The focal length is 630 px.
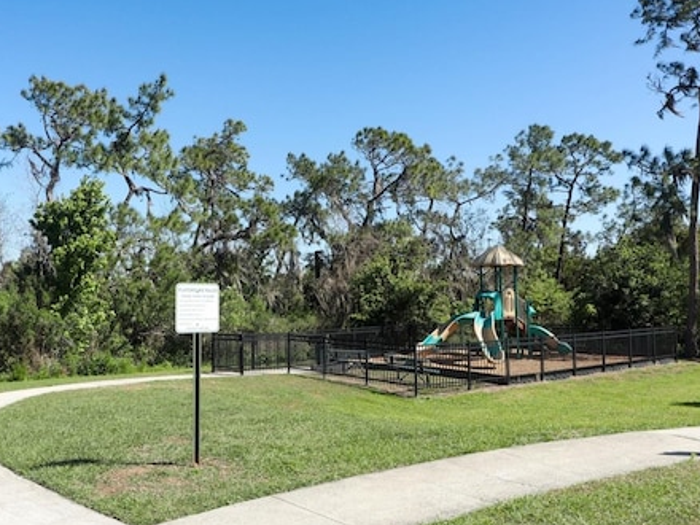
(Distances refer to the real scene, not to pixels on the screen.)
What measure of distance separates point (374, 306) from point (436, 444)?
2132cm

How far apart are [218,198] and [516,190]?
1975cm

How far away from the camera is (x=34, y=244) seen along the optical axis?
2350cm

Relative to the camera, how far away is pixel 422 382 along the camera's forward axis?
1833 cm

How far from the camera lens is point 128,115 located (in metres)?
29.1

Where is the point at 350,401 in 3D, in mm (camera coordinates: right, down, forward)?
(-2, 3342, 15164)

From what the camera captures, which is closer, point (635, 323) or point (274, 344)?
point (274, 344)

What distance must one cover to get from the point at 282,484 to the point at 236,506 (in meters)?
0.76

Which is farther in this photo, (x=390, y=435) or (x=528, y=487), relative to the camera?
(x=390, y=435)

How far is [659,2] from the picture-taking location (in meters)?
30.3

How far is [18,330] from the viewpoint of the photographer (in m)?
20.4

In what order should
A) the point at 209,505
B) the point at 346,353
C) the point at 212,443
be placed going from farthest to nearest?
the point at 346,353
the point at 212,443
the point at 209,505

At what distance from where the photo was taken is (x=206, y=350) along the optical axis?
2355cm

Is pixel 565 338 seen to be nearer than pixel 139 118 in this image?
Yes

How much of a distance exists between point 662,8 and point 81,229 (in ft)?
90.4

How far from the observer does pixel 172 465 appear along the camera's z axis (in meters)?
7.16

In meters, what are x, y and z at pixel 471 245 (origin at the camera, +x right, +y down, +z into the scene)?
(7.21, -1.01, 38.46)

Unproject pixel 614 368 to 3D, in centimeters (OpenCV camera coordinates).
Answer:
(913, 367, 2273)

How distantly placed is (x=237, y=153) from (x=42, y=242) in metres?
11.9

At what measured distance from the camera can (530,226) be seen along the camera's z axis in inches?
1616

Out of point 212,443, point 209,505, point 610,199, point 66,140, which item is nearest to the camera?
point 209,505

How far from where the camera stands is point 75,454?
24.9ft

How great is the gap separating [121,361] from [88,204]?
625cm
